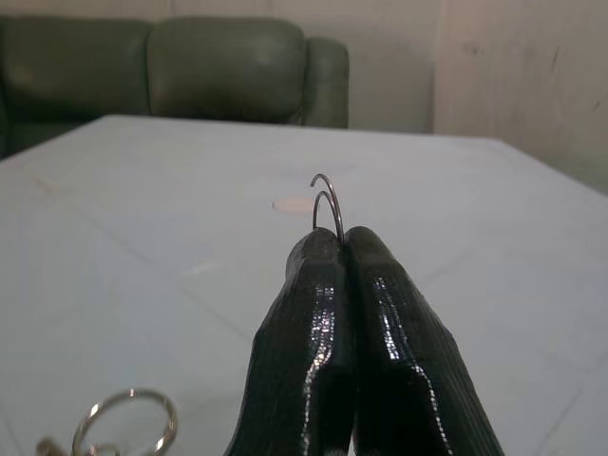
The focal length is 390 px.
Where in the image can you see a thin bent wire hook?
(330, 201)

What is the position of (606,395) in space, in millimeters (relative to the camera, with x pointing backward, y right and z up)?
(-195, 154, -88)

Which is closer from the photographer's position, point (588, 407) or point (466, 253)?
point (588, 407)

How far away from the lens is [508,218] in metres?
0.397

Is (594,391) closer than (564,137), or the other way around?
(594,391)

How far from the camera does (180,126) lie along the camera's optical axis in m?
0.885

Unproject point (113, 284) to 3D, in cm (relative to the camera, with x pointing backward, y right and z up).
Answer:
(-26.2, -12.8, -4.3)

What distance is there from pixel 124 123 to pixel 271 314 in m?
0.937

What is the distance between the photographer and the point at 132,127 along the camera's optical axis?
2.857 ft

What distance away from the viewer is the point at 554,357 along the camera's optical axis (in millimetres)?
218

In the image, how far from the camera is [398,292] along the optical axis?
0.223ft

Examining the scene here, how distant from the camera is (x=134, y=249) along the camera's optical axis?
1.002 ft

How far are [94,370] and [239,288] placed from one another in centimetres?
9.8

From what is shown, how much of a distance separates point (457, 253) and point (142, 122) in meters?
0.798

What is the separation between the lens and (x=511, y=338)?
23.2 centimetres

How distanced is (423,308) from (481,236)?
0.325 metres

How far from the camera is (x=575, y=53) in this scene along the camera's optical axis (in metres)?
0.799

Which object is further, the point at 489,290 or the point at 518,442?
the point at 489,290

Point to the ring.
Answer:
(128, 422)
